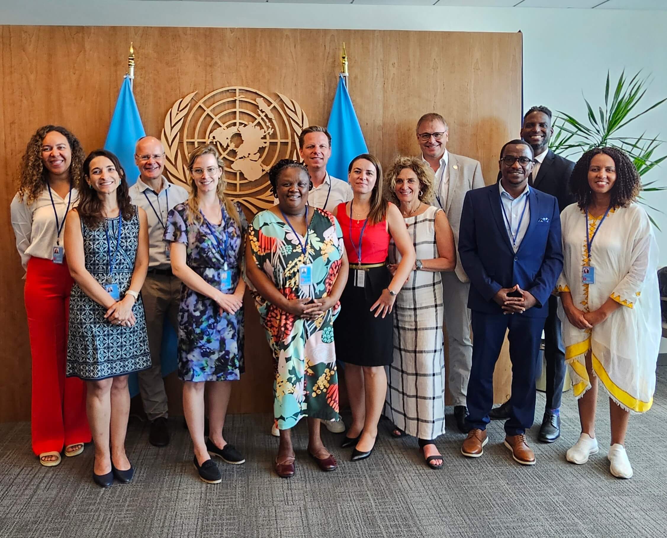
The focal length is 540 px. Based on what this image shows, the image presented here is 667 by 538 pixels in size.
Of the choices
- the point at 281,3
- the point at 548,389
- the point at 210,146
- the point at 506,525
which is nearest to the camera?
the point at 506,525

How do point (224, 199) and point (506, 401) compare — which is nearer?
point (224, 199)

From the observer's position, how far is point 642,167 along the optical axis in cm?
449

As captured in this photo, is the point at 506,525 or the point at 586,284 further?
the point at 586,284

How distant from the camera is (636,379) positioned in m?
2.72

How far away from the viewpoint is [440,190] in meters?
3.39

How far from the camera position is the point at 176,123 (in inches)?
138

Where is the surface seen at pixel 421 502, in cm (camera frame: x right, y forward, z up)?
(41, 252, -109)

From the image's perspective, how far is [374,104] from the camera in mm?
3670

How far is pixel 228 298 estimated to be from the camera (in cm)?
268

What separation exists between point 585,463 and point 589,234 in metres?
1.22

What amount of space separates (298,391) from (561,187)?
78.6 inches

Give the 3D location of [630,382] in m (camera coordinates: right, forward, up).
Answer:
(1.50, 2.72, -0.57)

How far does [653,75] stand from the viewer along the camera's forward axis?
480 centimetres

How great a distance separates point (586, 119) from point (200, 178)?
12.1 ft

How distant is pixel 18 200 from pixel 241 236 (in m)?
1.35

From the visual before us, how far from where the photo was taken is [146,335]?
109 inches

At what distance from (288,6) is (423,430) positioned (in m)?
3.57

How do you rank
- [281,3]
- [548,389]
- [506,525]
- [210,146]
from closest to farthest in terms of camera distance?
[506,525] < [210,146] < [548,389] < [281,3]

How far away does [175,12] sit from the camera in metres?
4.44

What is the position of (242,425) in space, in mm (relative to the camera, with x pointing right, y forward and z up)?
(-591, 3508, -1015)

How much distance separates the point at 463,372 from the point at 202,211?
1.97 m
